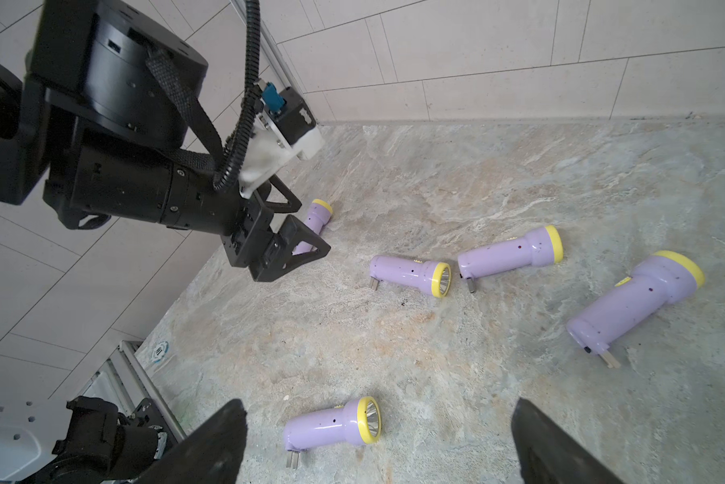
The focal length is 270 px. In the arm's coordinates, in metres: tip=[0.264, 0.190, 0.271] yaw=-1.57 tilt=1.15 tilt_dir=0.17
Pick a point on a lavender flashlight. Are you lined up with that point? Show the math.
Lavender flashlight: at (667, 278)
Spot straight below the gripper: (466, 459)
Offset right in the image ≈ 0.225 m
Offset up in the image ≈ 0.132 m
Image right, in the arm's axes = (cos(yaw), sin(yaw)) = (cos(-1.57), sin(-1.57)) = (0.001, -1.000)
Image up, in the arm's axes = (-sin(yaw), cos(yaw)) = (1.000, 0.001)
Move = offset right × image right + offset up × image up = 0.225 × (0.001, -1.000) + 0.132 × (1.000, 0.001) = (0.132, -0.225) m
New position = tip + move = (0.264, 0.190) + (0.132, -0.225) = (0.396, -0.035) m
Length of the move = √(0.132² + (-0.225)²) = 0.261 m
Lined up (within 0.02 m)? 0.261 ≥ 0.02, so no
